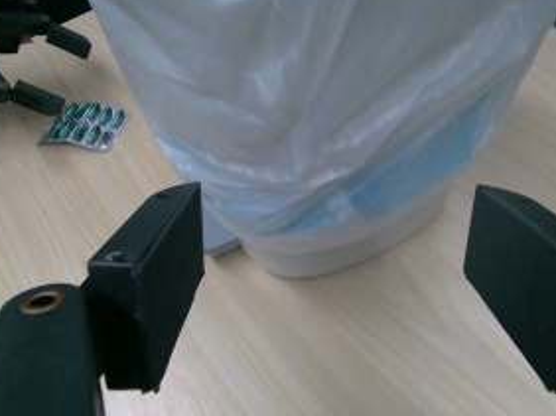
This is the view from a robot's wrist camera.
For someone opposite the camera, to bring the pill pack closer to the pale plastic liner, should I say move it to your left or right? Answer in JSON.
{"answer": "left"}

Would a depth camera at this viewpoint give the pale plastic liner a lesser depth reading than the pill pack? Answer in JSON.
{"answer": "yes"}

After a horizontal flip of the image, would the pill pack sit on the right side of the pale plastic liner? Answer in JSON.
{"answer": "yes"}

